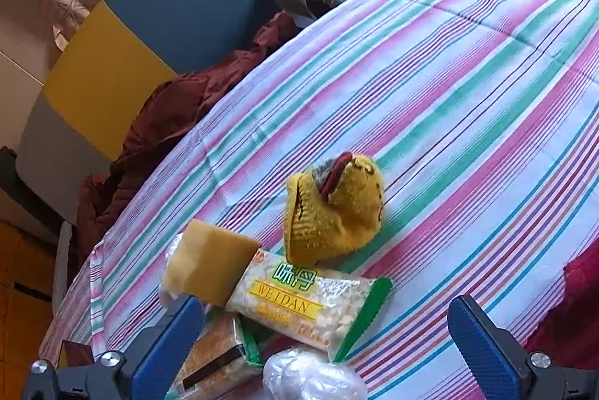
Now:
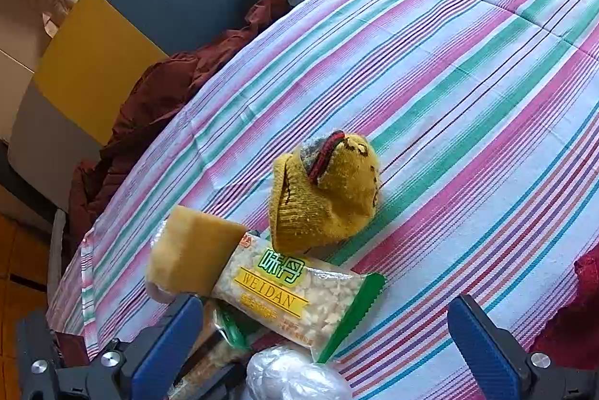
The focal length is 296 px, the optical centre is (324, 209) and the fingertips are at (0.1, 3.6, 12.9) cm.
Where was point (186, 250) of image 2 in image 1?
[202, 261]
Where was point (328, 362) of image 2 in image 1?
[343, 362]
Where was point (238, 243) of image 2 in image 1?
[252, 258]
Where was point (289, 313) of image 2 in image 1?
[304, 318]
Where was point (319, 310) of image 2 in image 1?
[333, 313]
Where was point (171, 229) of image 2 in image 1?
[187, 241]
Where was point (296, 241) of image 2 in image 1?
[308, 253]
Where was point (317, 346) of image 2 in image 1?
[333, 346]
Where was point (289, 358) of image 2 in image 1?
[307, 358]
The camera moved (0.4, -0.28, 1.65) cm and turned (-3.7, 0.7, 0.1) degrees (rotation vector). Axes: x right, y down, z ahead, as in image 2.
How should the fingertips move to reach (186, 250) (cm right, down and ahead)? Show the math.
In image 1: (202, 261)
Lens distortion: too large to triangulate
Depth ≈ 18.0 cm
Right of the camera ≈ -9.2 cm
Down from the camera ≈ 2.7 cm
Offset = (right, down, depth) - fingertips = (-9.2, 2.7, 18.0) - (0.1, 3.6, 12.9) = (-9.3, -0.9, 5.1) cm
Between the fingers? no
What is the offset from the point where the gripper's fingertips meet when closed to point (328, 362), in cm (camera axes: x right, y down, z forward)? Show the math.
In image 1: (343, 362)
Lens distortion: too large to triangulate
Depth ≈ 15.1 cm
Right of the camera ≈ 0.3 cm
Down from the camera ≈ 8.6 cm
Offset = (right, down, depth) - fingertips = (0.3, 8.6, 15.1) - (0.1, 3.6, 12.9) = (0.2, 5.0, 2.2) cm
Between the fingers? no
